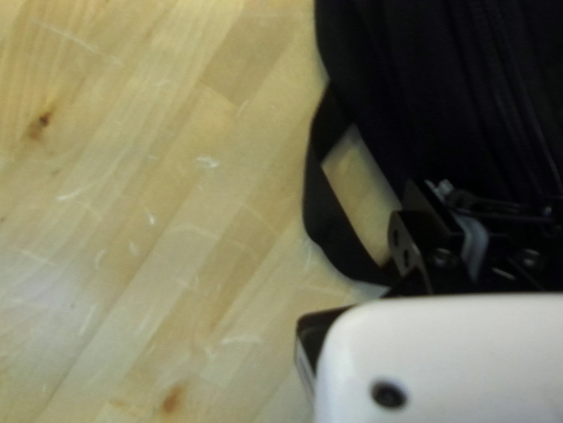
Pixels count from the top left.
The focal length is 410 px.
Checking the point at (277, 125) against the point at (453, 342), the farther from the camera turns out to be the point at (277, 125).
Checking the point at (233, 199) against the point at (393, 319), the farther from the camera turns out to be the point at (233, 199).
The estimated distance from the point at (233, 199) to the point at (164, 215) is 38 millimetres.
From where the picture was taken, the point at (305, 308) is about 246 millimetres away.
